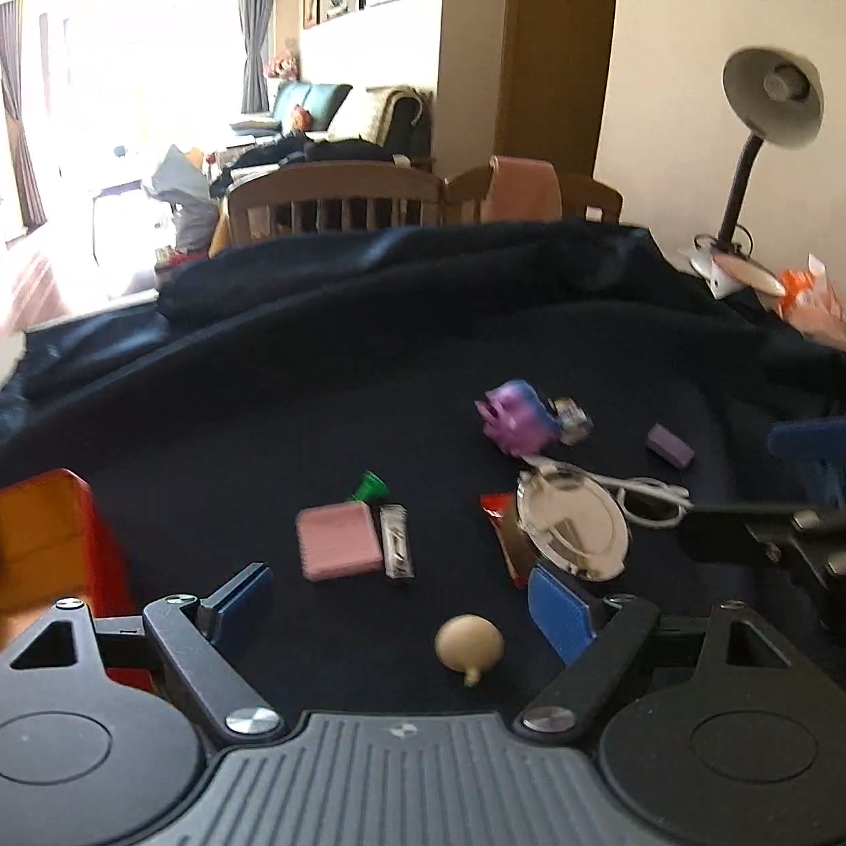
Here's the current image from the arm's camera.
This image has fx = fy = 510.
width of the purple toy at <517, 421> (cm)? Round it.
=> 5
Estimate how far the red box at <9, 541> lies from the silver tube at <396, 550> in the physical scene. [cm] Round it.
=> 24
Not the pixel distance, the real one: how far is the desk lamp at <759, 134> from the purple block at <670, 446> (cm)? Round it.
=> 49
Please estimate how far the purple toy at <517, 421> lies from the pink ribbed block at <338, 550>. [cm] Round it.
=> 14
